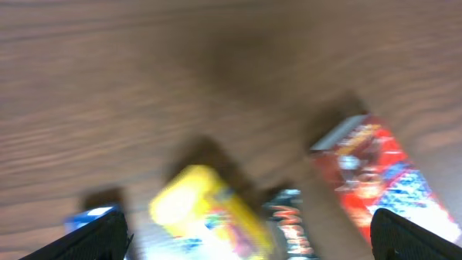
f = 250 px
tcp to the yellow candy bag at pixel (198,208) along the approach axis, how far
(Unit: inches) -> 3.1 in
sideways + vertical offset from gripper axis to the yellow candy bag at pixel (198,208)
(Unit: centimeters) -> Left: 3.6 cm / down: 5.6 cm
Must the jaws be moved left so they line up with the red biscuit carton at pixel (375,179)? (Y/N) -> N
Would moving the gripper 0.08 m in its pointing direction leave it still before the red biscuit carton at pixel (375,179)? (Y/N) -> Y
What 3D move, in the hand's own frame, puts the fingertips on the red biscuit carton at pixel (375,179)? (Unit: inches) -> Right: 4.5 in / down: 2.1 in / forward: 4.5 in
